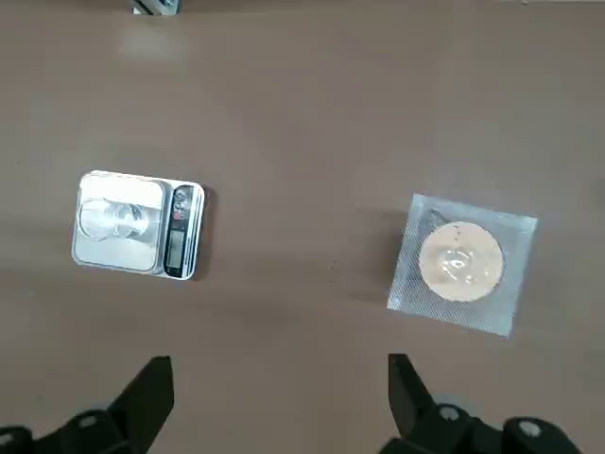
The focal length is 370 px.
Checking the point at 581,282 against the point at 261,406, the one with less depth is the point at 581,282.
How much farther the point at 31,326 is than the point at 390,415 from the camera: 109 millimetres.
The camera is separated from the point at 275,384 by 541 millimetres.
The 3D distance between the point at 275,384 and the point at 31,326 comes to 435 millimetres.
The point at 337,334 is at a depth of 526 millimetres.
